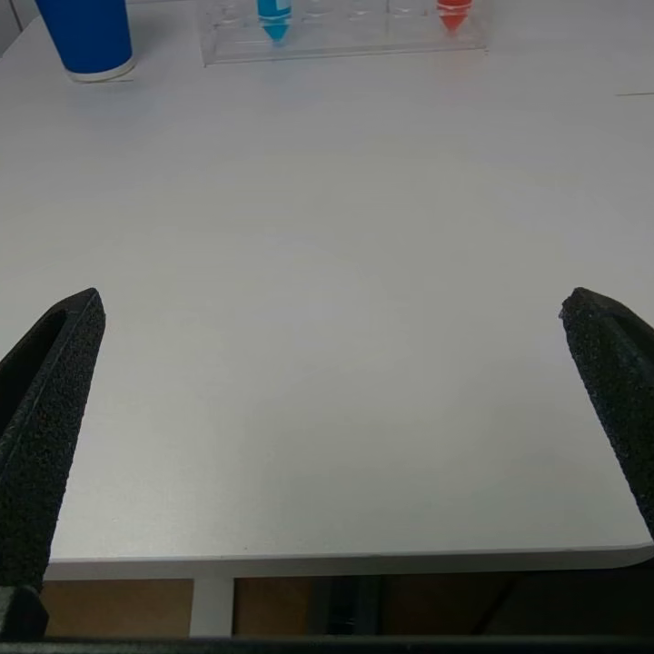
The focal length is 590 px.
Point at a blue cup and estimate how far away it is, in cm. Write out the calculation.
Location: (81, 39)
Edge pixels: (55, 42), (129, 32)
Size in pixels = sqrt((129 - 55)^2 + (42 - 32)^2) = 75 px
Physical size: about 6.0 cm
Distance = focal length * physical size / size in pixels = 590 * 6.0 / 75 = 47.2 cm
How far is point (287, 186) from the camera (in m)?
0.365
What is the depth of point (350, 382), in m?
0.256
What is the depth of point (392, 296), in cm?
29.1
